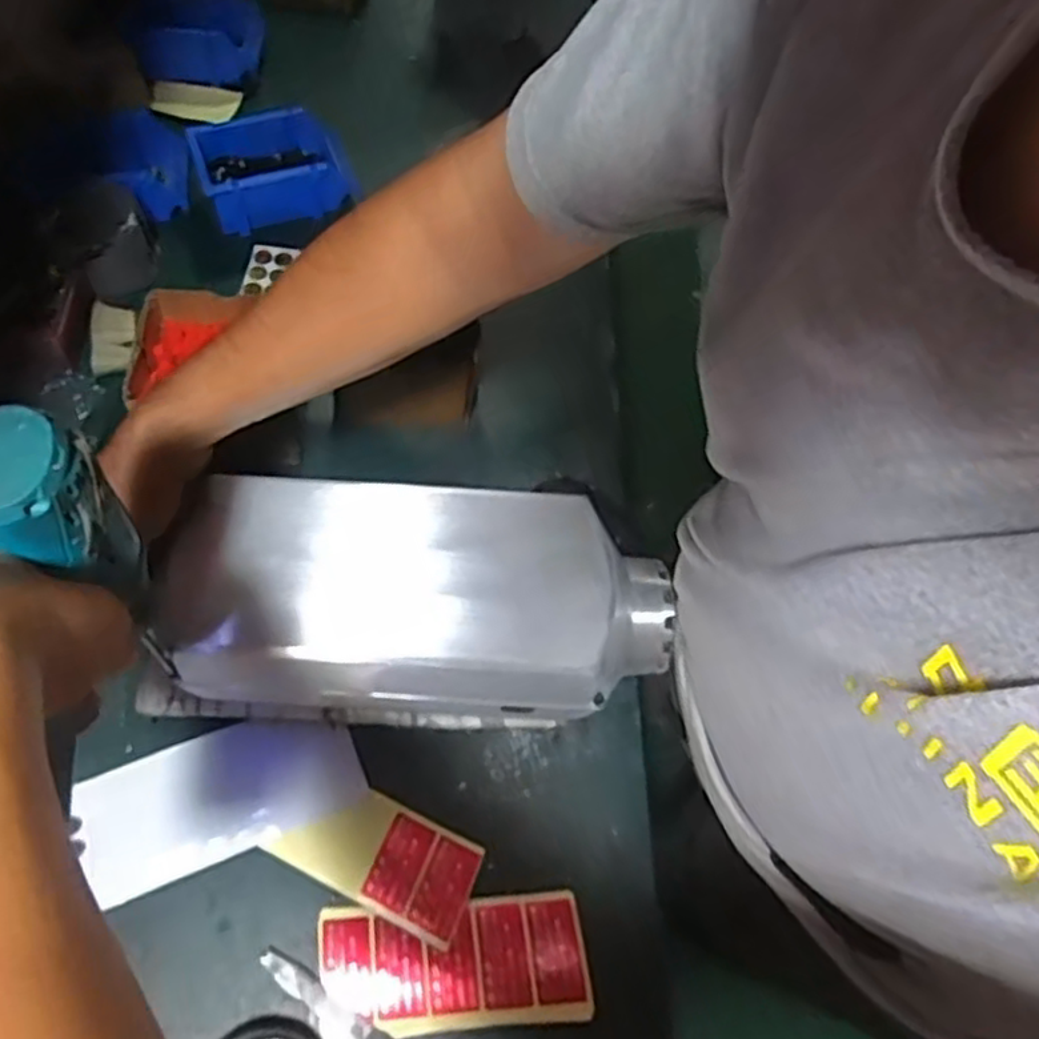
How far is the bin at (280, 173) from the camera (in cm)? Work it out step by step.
Edges: (197, 190), (346, 157)
True span ~ 18.0 cm
Span in the image = sqrt((346 - 197)**2 + (190 - 157)**2) = 153 px
Focal length ~ 810 px
Distance from the camera = focal length * true span / span in the image = 810 * 18.0 / 153 = 95.3 cm
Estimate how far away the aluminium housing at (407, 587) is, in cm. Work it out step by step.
Edges: (154, 593), (674, 617)
True span ~ 38.3 cm
Span in the image = sqrt((674 - 154)**2 + (617 - 593)**2) = 521 px
Distance from the camera = focal length * true span / span in the image = 810 * 38.3 / 521 = 59.5 cm
